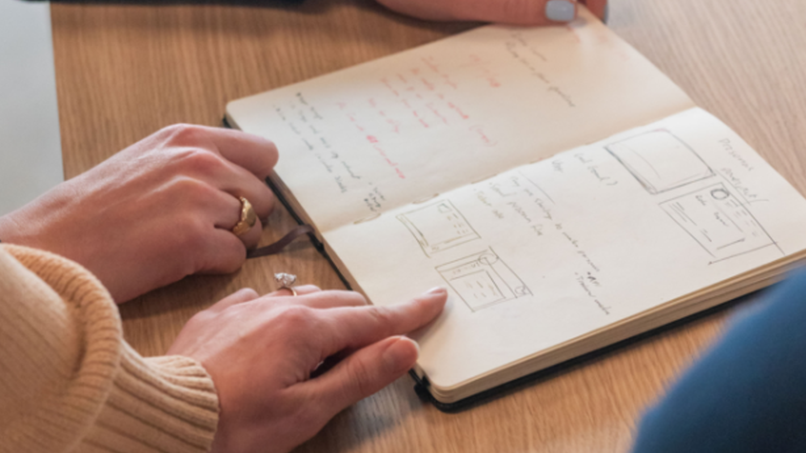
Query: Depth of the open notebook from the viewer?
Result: Approx. 57.5 centimetres.
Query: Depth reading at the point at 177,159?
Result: Approx. 57.2 centimetres.
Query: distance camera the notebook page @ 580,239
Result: Approx. 55.1 centimetres.
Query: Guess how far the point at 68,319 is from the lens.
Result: Approx. 45.2 centimetres.
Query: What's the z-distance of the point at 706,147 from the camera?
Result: Approx. 59.1 centimetres.
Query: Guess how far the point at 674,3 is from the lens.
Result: Approx. 71.4 centimetres.
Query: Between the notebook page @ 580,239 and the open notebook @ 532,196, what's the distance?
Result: Approx. 3.7 centimetres.
